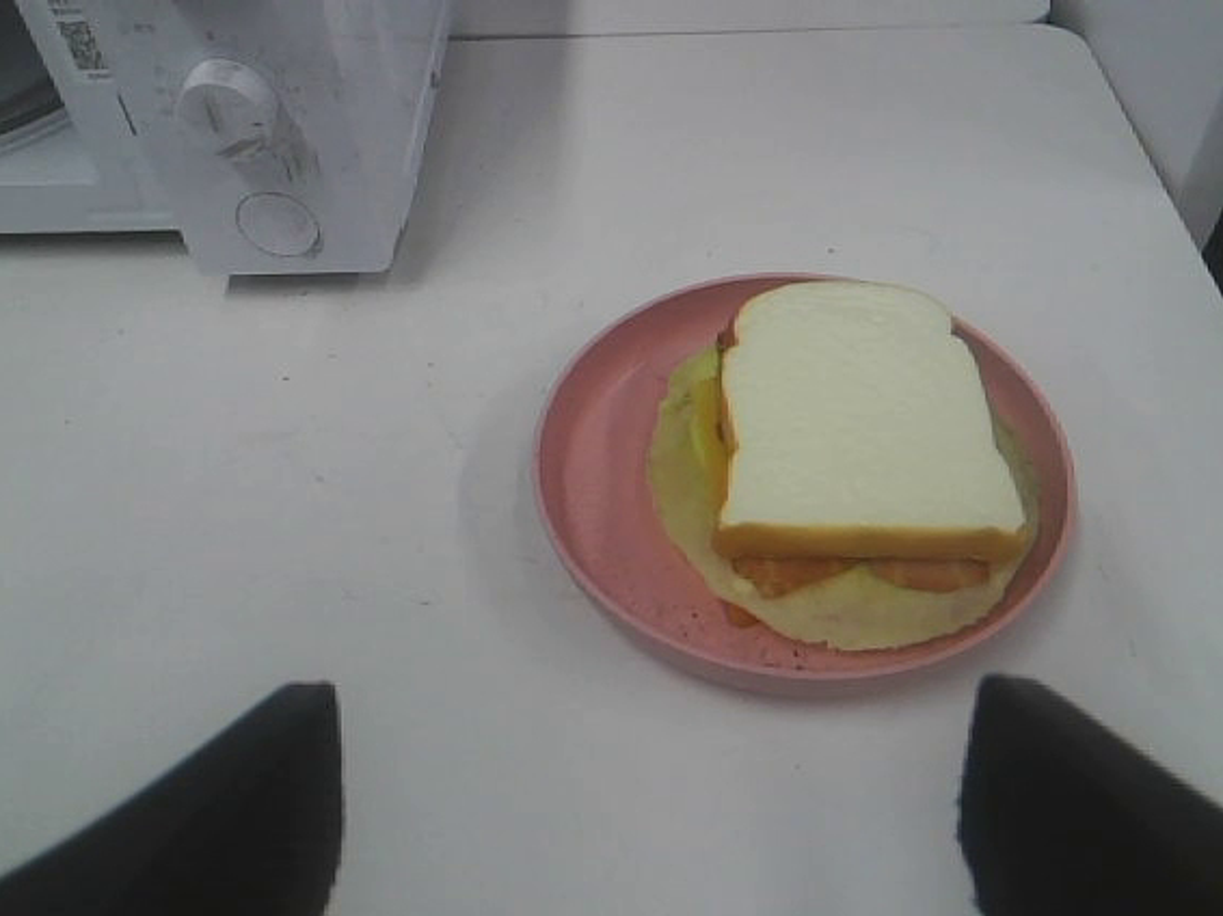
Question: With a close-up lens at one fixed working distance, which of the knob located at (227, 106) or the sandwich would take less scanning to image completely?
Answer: the knob

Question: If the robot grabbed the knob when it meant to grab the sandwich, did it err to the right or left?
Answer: left

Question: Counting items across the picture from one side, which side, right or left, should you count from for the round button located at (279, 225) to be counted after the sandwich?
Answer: right

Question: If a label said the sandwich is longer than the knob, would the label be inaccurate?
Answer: no

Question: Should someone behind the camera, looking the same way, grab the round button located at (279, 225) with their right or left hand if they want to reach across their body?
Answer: right

